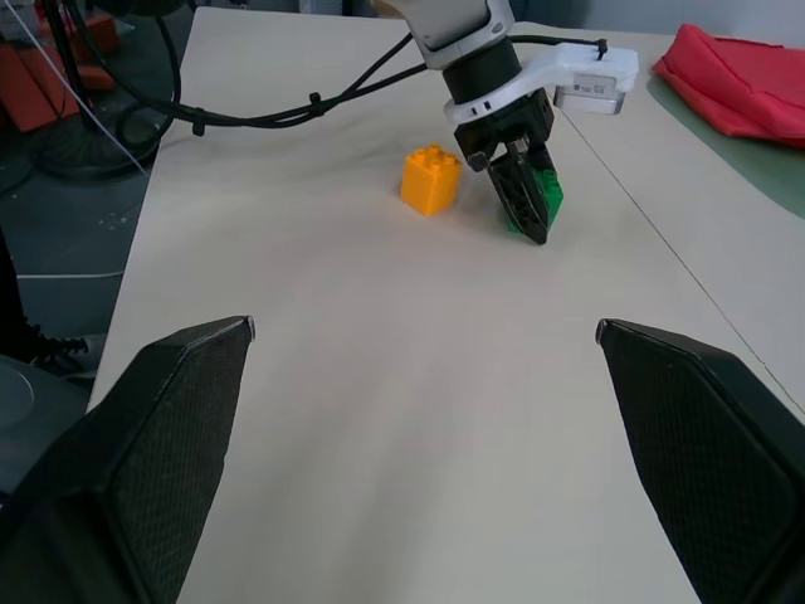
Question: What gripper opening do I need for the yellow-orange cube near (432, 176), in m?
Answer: 0.040 metres.

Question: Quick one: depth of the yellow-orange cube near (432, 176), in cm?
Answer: 35.2 centimetres.

